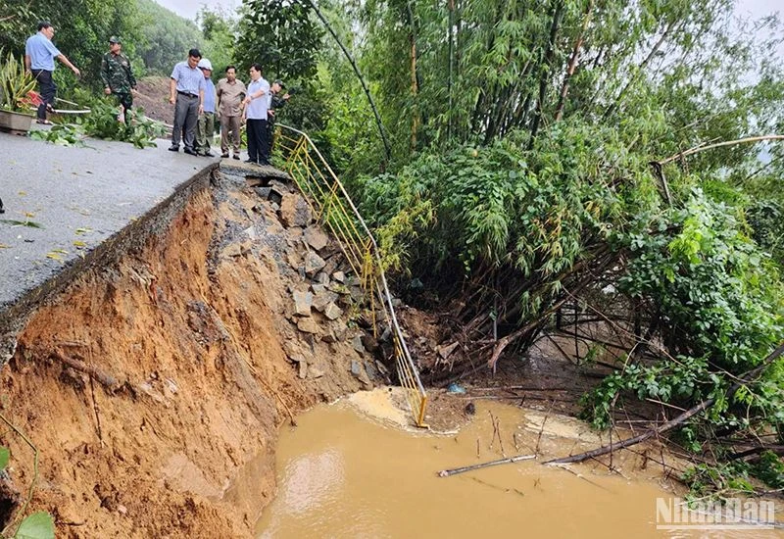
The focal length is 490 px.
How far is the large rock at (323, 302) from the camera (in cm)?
586.7
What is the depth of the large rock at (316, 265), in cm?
616.0
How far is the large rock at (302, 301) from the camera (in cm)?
564.5
